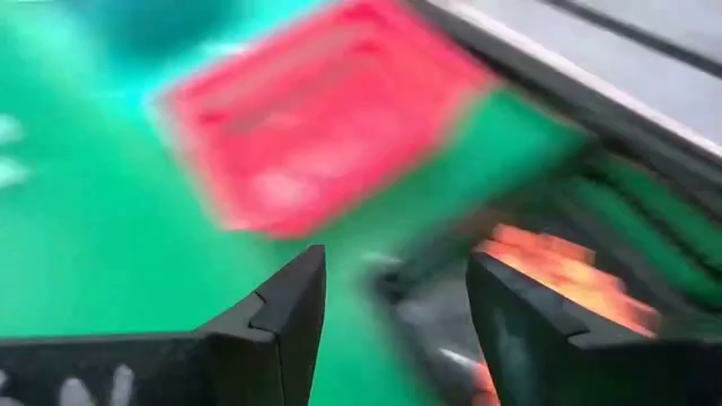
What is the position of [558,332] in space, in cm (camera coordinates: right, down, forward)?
(3.4, 2.2, 6.3)

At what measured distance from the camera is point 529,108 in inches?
10.09

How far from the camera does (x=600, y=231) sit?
198 millimetres

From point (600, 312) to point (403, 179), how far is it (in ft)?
0.425

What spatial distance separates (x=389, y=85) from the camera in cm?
26.9

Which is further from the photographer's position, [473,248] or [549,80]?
[549,80]

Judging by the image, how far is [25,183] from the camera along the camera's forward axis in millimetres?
272

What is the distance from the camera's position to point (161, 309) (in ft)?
0.712

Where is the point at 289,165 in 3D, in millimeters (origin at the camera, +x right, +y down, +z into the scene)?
(-50, -26, 247)

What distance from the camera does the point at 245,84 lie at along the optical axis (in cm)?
23.4

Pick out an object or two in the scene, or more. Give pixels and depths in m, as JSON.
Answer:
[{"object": "red bin", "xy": [327, 124], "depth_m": 0.260}]

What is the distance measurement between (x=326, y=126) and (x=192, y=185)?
10.3 centimetres

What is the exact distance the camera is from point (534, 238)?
19.3cm

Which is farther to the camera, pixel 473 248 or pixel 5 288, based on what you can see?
pixel 5 288

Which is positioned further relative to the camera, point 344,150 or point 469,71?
point 344,150

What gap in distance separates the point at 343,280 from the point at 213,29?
258 mm

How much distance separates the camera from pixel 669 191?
19.7 cm

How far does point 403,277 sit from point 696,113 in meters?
0.248
